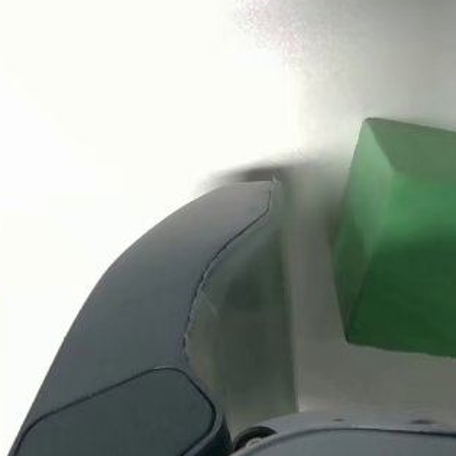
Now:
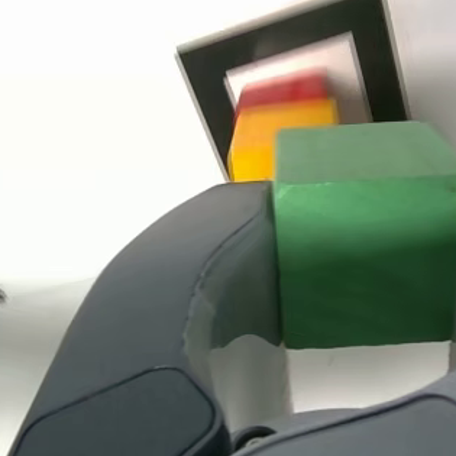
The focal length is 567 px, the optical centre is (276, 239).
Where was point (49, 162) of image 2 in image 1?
out of view
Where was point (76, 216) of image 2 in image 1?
out of view
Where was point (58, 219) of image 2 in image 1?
out of view
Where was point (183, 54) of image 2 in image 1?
out of view
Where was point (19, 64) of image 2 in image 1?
out of view
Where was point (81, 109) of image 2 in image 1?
out of view
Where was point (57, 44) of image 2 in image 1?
out of view
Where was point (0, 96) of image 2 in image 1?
out of view
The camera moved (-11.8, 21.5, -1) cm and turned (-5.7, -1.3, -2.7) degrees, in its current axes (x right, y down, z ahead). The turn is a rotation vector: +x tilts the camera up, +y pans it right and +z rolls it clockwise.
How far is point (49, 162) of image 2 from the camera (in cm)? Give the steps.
In image 1: out of view, so can't triangulate
Depth ≈ 29.7 cm
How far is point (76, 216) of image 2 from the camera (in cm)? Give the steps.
In image 1: out of view, so can't triangulate
Depth ≈ 31.5 cm
